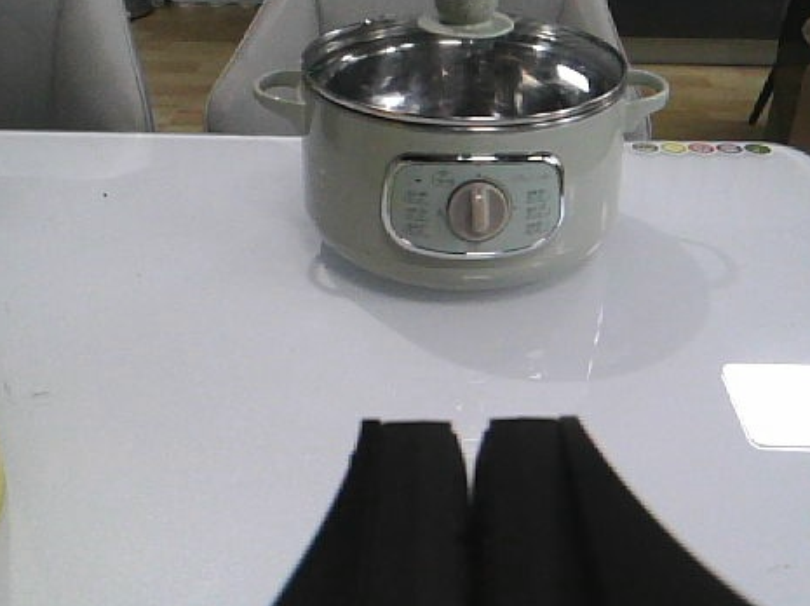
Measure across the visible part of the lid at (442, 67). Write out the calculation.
True size ≈ 23.2 cm
Edge pixels: (303, 67), (626, 67)
Apparent size = 626 - 303 = 323 px
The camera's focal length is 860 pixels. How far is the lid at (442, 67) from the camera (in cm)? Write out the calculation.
Depth = focal length * true size / apparent size = 860 * 23.2 / 323 = 61.8 cm
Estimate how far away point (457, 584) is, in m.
0.086
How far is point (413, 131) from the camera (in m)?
0.538
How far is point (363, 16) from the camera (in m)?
0.962
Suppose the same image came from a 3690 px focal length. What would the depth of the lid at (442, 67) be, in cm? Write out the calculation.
Depth = focal length * true size / apparent size = 3690 * 23.2 / 323 = 265.0 cm
